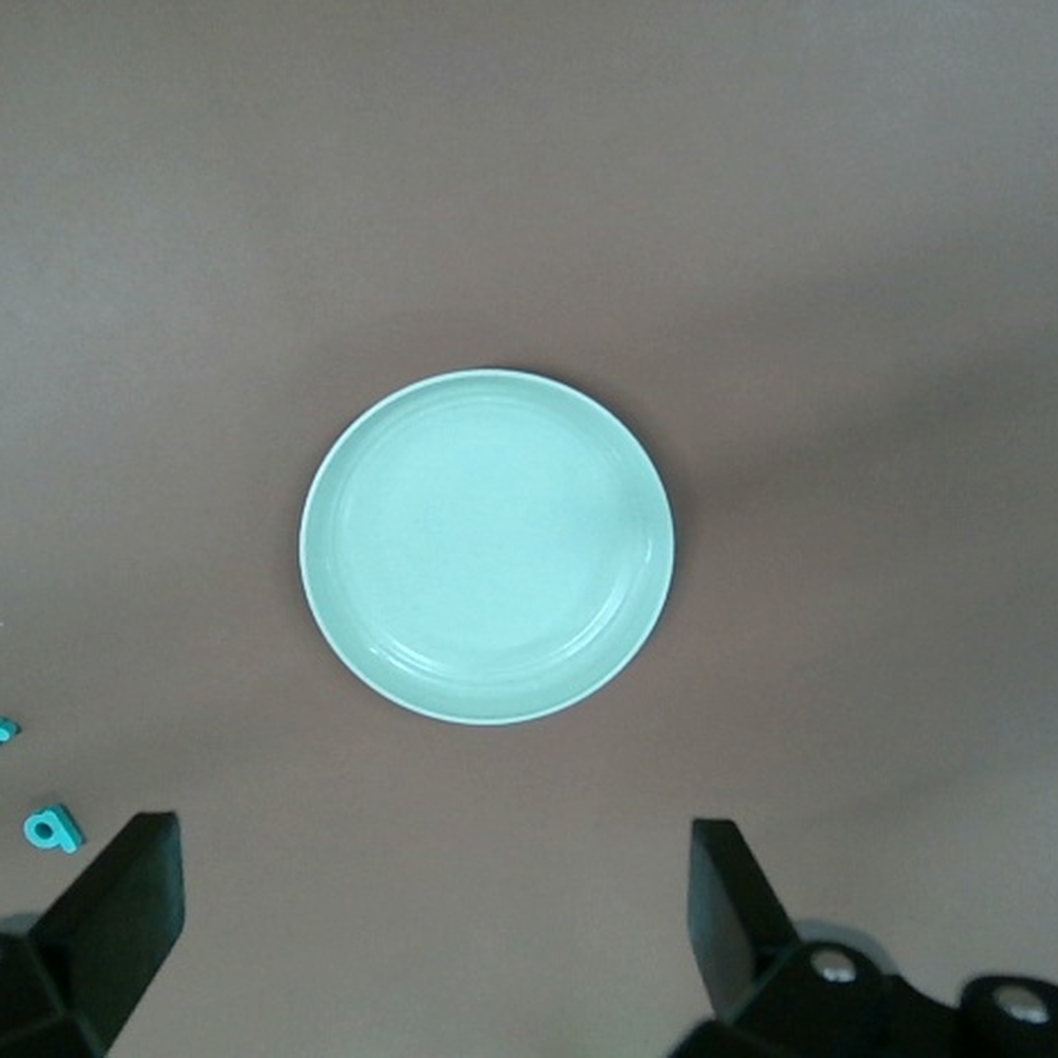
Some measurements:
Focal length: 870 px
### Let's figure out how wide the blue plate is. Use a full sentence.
The width across the blue plate works out to 0.200 metres.

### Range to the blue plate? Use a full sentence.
The range from the camera to the blue plate is 0.481 metres.

